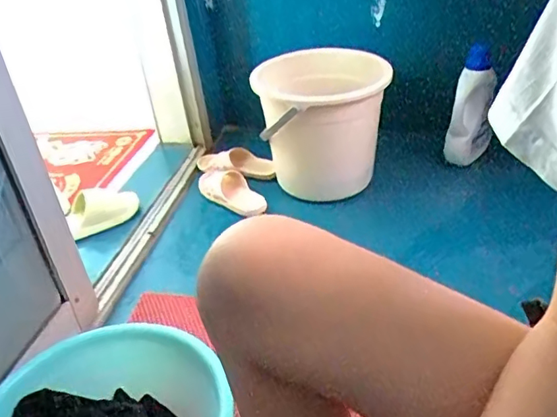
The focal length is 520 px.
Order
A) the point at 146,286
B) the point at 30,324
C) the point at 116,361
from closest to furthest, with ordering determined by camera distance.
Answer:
the point at 116,361, the point at 30,324, the point at 146,286

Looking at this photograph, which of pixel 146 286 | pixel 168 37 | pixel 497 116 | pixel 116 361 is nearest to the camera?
pixel 497 116

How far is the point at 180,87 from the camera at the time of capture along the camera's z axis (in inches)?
56.29

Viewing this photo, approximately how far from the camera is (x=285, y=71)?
1171 millimetres

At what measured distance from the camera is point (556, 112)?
29.9 centimetres

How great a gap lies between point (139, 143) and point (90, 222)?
15.03 inches

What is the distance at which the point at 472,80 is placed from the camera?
3.958 ft

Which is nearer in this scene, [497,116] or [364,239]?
[497,116]

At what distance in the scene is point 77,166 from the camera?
53.27 inches

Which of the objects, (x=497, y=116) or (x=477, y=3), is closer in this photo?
(x=497, y=116)

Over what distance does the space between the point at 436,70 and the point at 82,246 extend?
876 millimetres

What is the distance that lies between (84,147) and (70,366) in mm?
923

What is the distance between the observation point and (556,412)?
0.339 metres

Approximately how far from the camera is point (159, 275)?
113.5 cm

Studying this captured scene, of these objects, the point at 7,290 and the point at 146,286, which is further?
the point at 146,286

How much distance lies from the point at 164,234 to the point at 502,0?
0.924 meters

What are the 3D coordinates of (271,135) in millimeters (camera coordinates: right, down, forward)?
(-14, -152, 1085)

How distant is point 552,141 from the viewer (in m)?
0.307

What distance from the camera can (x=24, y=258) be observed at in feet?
2.709

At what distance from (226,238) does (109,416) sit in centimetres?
47.3

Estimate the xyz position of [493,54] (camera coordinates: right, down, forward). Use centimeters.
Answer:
(49.7, -35.7, 120.2)

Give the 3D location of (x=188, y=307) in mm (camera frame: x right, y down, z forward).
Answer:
(-177, 194, 1032)

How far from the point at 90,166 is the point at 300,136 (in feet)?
2.043
